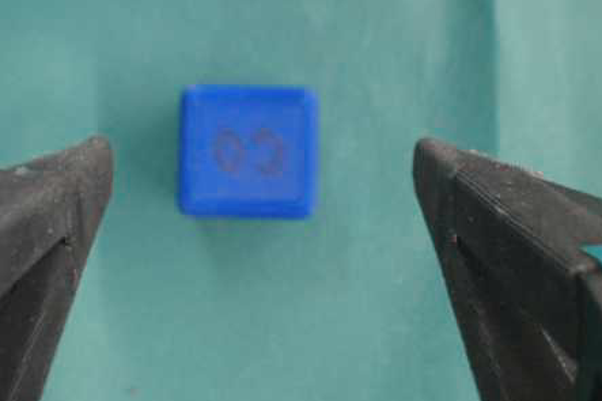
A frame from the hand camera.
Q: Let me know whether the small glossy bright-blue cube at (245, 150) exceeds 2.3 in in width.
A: no
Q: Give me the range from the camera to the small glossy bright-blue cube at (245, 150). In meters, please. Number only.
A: 0.245
